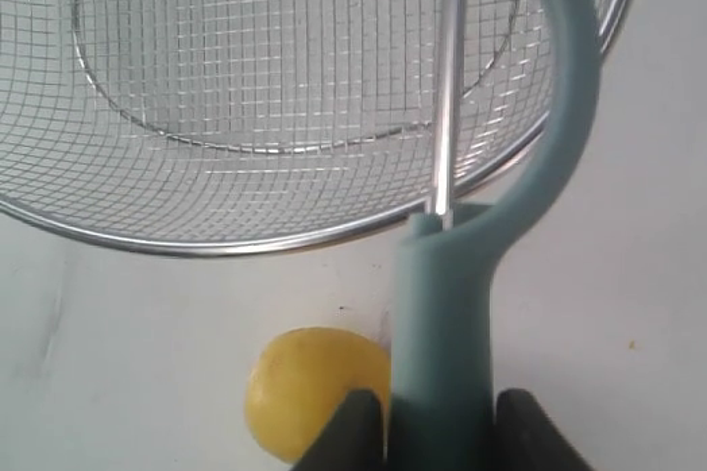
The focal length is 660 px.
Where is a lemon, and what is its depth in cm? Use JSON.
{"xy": [306, 370], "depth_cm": 25.6}
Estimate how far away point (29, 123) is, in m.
0.332
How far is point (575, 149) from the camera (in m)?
0.120
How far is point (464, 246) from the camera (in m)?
0.112
